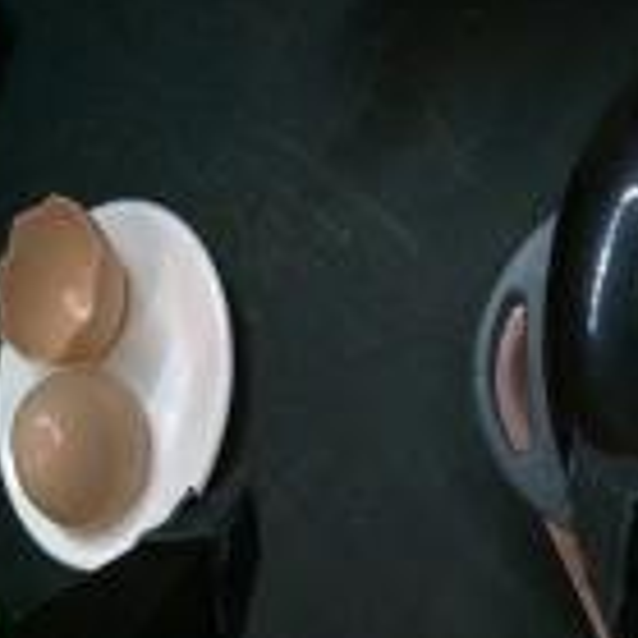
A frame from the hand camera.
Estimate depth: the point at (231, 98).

About 26.9 centimeters

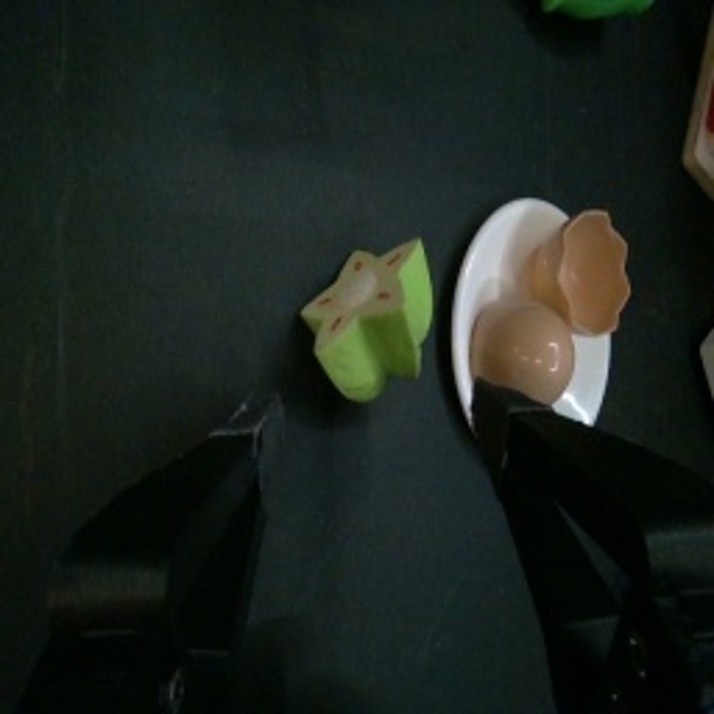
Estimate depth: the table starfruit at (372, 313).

About 13.7 centimeters

